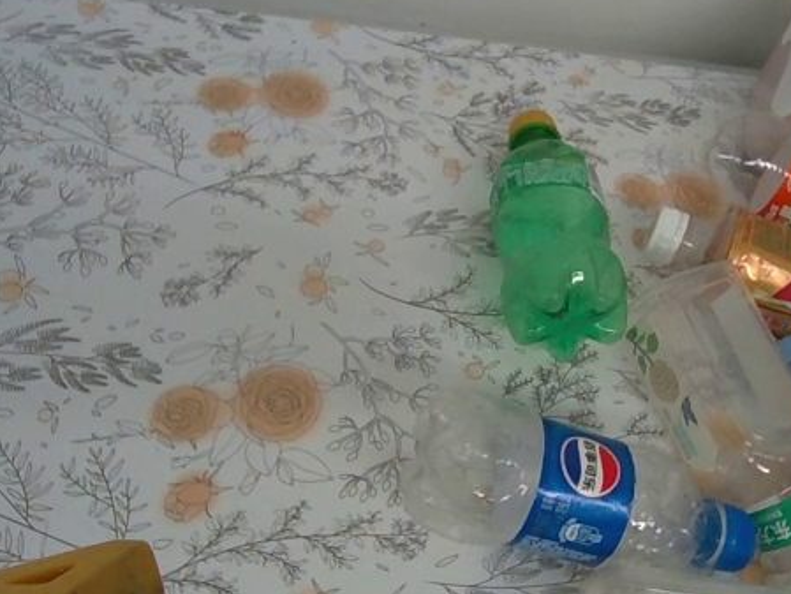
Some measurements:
### If air were blown at the green bottle @ (554, 235) from the photo's middle outward, which way would the green bottle @ (554, 235) be pushed, right or left?
right

### After flipping this image so top swaps with bottom, is the Pepsi bottle @ (554, 492) on the left or right?
right

### Assuming grippers parked at each side edge of the image and the closer one picks things up, will the right gripper pick up the green bottle @ (554, 235)?
yes

